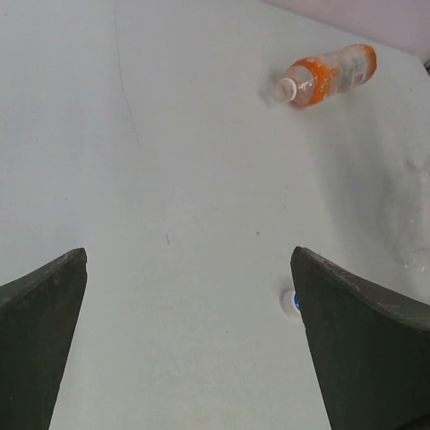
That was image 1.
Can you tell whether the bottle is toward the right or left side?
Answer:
right
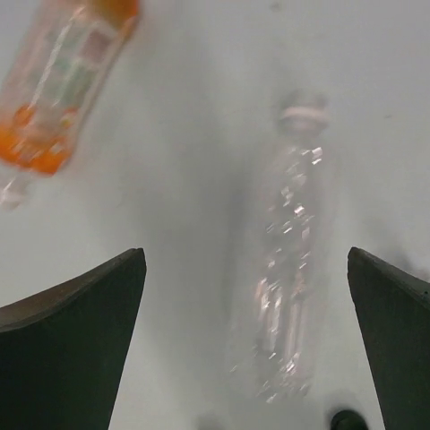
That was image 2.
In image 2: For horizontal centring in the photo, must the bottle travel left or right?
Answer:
right
